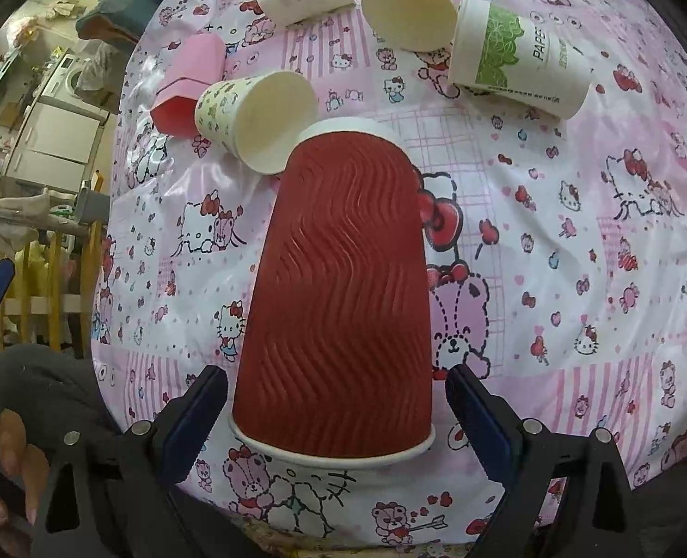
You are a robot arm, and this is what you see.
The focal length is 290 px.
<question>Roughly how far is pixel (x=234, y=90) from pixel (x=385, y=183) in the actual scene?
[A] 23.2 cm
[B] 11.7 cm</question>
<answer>B</answer>
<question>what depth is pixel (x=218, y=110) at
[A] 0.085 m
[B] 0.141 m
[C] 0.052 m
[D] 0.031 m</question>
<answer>B</answer>
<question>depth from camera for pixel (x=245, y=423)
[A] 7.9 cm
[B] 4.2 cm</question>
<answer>A</answer>
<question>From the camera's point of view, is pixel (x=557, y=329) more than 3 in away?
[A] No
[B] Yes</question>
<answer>B</answer>
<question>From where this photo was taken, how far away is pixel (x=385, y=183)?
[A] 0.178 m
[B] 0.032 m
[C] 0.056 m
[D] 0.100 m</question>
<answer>D</answer>
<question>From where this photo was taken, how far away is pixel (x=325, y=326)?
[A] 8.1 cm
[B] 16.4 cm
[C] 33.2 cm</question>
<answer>A</answer>
